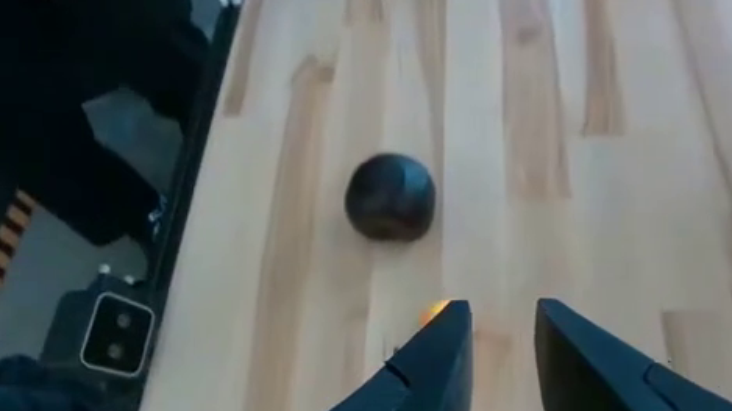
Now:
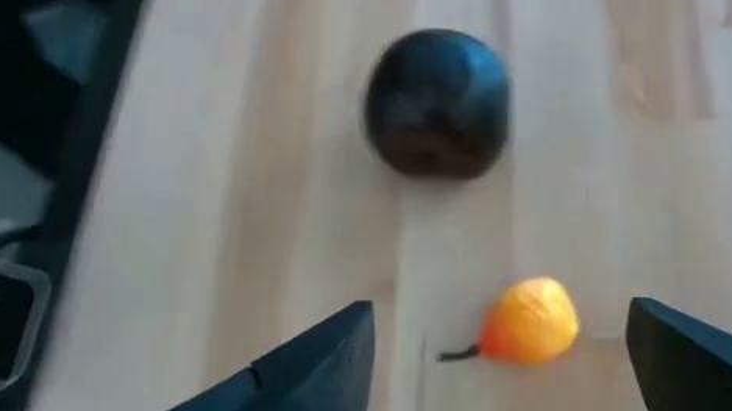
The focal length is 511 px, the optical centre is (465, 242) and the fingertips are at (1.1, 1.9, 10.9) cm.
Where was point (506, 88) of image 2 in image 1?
[432, 187]
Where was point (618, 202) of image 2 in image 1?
[509, 251]
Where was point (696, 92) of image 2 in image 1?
[561, 181]
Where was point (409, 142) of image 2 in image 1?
[374, 222]
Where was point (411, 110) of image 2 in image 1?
[373, 203]
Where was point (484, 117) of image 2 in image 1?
[416, 208]
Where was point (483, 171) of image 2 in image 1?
[421, 235]
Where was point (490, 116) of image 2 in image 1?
[420, 206]
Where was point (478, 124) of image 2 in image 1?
[413, 211]
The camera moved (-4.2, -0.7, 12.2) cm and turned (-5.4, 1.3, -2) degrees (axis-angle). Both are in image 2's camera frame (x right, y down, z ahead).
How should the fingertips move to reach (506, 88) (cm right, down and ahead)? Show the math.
Match in image 1: (432, 187)
Lens distortion: small
Without the rotation = (432, 187) rotated by (5.4, -1.3, 2) degrees = (423, 136)
Disparity in x = 423 - 506 = -83 px
Pixels from centre = 423 - 465 = -42 px
Depth = (focal length * move right - pixels from centre * move ahead) / disparity = (511 * (-4.2) - (-42) * 12.2) / (-83) = (-2146.2 - (-512.4)) / (-83) = -1633.8 / (-83) = 19.7 cm
Right of the camera = (x - centre x) * depth / focal length = (506 - 465) * 19.7 / 511 = 1.6 cm
Down from the camera = (y - centre y) * depth / focal length = (88 - 242) * 19.7 / 511 = -5.9 cm
From the fingertips = (right, down, depth) - fingertips = (1.6, -5.9, 19.7) - (1.1, 1.9, 10.9) = (0.5, -7.8, 8.8) cm
If I closed now, would that point be between the fingertips? no
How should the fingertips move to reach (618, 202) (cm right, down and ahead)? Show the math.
Match in image 1: (509, 251)
Lens distortion: small
Without the rotation = (509, 251) rotated by (5.4, -1.3, 2) degrees = (498, 204)
Disparity in x = 498 - 618 = -120 px
Pixels from centre = 498 - 465 = 33 px
Depth = (focal length * move right - pixels from centre * move ahead) / disparity = (511 * (-4.2) - 33 * 12.2) / (-120) = (-2146.2 - 402.6) / (-120) = -2548.8 / (-120) = 21.2 cm
Right of the camera = (x - centre x) * depth / focal length = (618 - 465) * 21.2 / 511 = 6.3 cm
Down from the camera = (y - centre y) * depth / focal length = (202 - 242) * 21.2 / 511 = -1.7 cm
From the fingertips = (right, down, depth) - fingertips = (6.3, -1.7, 21.2) - (1.1, 1.9, 10.9) = (5.2, -3.6, 10.3) cm
If I closed now, would that point be between the fingertips? no
